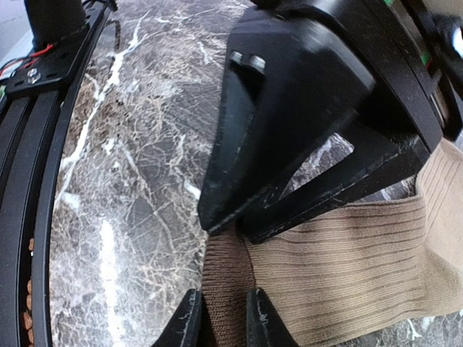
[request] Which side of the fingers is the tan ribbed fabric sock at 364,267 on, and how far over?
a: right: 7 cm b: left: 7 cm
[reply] a
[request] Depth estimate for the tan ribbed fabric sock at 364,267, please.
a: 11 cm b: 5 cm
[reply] a
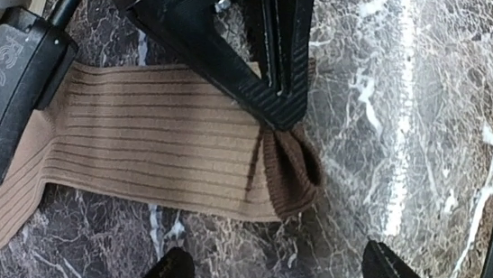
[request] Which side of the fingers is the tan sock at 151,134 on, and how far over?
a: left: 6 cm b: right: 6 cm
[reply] a
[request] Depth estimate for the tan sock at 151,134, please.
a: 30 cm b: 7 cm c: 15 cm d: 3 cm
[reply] c
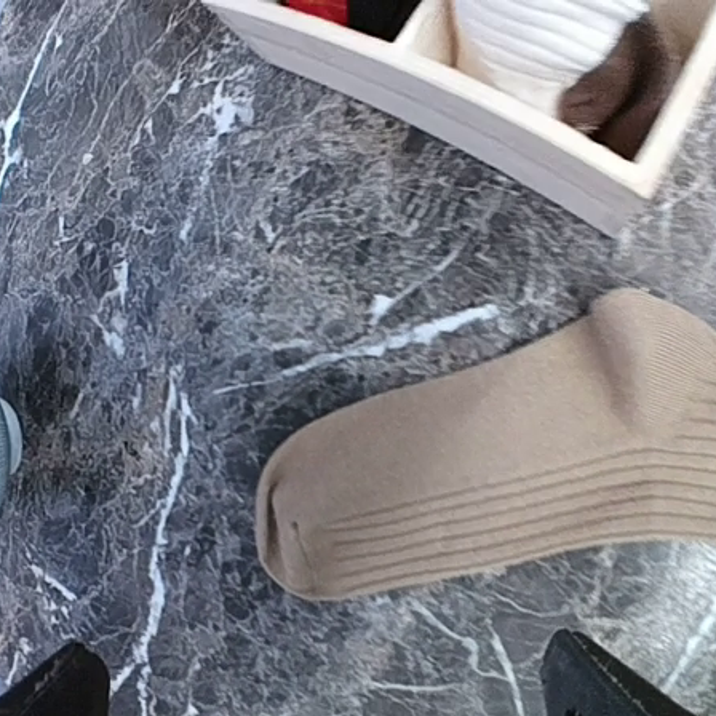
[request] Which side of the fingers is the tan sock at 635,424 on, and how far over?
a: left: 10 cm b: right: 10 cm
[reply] b
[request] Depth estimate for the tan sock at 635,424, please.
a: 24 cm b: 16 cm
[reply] b
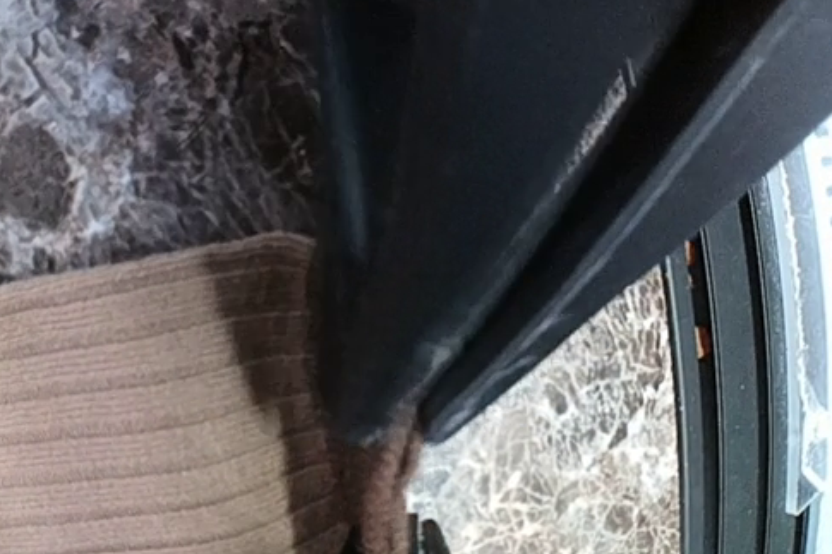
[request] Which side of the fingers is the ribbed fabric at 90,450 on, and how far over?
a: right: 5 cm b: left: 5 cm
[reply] b
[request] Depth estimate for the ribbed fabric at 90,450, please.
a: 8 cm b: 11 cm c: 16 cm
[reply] a
